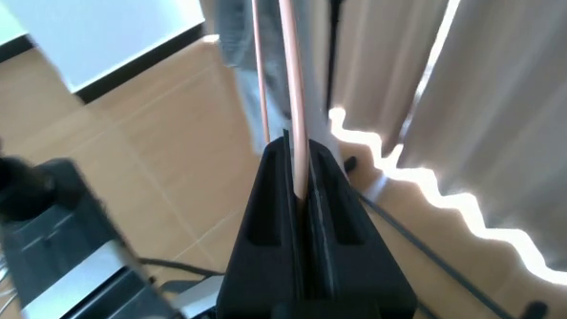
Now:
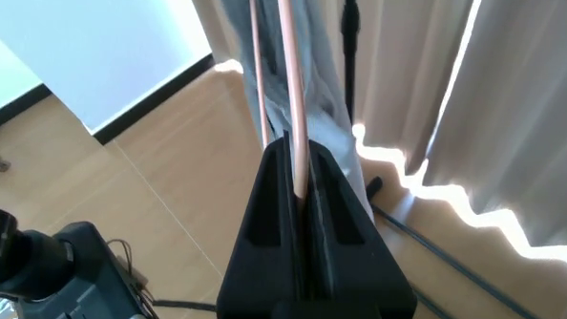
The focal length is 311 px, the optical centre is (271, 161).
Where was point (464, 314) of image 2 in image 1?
[418, 285]
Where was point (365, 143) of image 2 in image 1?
[344, 127]
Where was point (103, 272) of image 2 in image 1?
[82, 202]
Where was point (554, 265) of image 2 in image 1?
[501, 245]
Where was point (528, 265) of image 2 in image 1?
[480, 244]
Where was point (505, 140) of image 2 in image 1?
[472, 127]
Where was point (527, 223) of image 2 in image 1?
[484, 206]
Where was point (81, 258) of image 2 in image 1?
[62, 187]
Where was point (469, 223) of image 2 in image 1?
[433, 204]
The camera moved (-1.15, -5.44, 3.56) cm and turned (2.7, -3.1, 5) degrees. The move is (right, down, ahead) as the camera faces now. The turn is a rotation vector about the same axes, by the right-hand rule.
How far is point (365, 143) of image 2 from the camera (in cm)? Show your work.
Match in image 1: (344, 127)
Lens distortion: small
Corrected for the turn = (344, 127) rotated by (-2.7, 3.1, -5) degrees = (359, 134)
Disparity in y = 134 - 143 = -9 px, too small to triangulate
Estimated depth ~ 127.1 cm
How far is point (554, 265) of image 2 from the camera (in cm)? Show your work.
Match in image 1: (501, 245)
Lens distortion: too large to triangulate
Estimated depth ~ 89.8 cm
